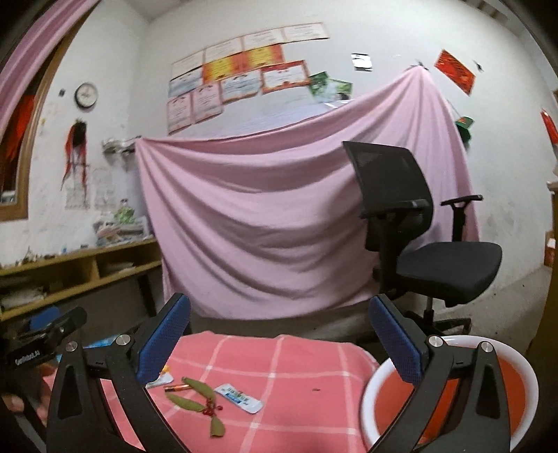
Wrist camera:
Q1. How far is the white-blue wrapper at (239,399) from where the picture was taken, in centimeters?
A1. 20.5 cm

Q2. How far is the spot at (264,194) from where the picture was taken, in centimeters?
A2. 103.3 cm

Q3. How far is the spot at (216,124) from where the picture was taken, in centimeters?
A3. 108.6 cm

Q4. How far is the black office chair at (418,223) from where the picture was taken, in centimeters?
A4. 82.7 cm

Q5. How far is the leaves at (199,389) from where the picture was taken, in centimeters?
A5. 21.7 cm

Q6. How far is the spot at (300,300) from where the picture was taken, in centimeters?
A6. 100.3 cm

